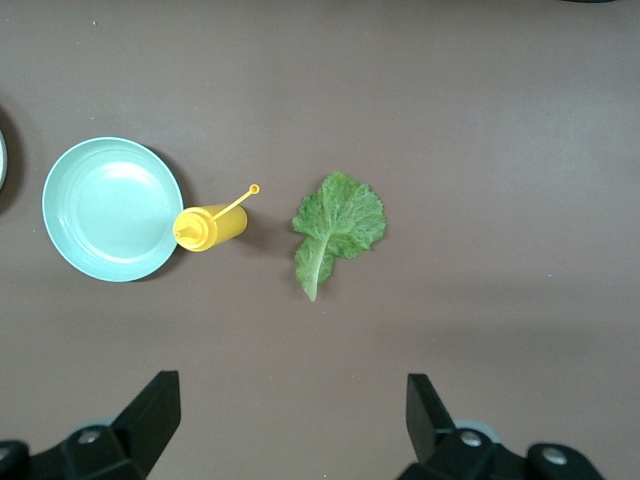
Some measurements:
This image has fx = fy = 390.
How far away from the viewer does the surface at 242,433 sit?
around 59.2 centimeters

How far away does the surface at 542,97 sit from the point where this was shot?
around 51.2 centimeters

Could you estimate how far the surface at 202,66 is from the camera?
around 52.3 centimeters

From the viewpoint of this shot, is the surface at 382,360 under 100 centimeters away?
yes

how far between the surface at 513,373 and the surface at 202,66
around 62.1 centimeters

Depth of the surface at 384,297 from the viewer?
around 55.6 centimeters

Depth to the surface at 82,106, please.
around 53.6 centimeters

